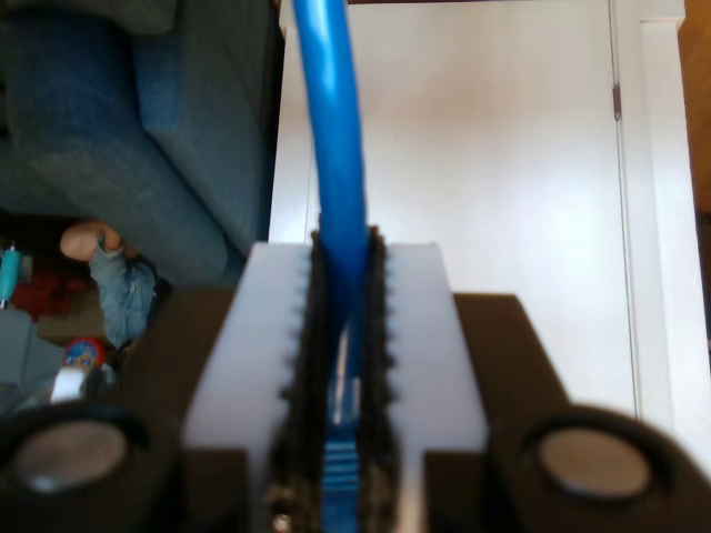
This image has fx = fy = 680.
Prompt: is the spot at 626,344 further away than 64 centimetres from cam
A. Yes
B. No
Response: A. Yes

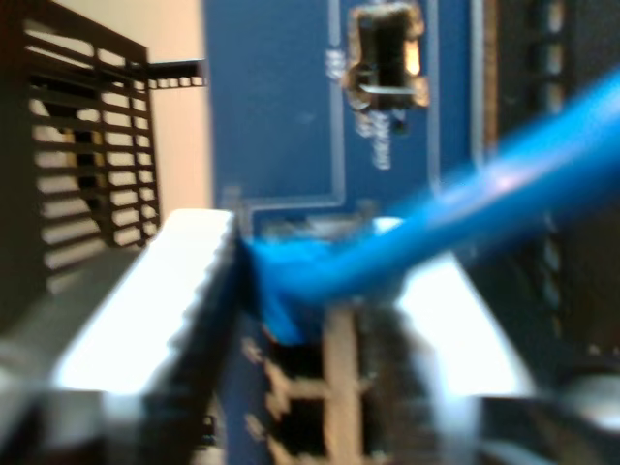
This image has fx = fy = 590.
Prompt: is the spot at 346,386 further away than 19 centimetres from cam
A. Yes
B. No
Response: B. No

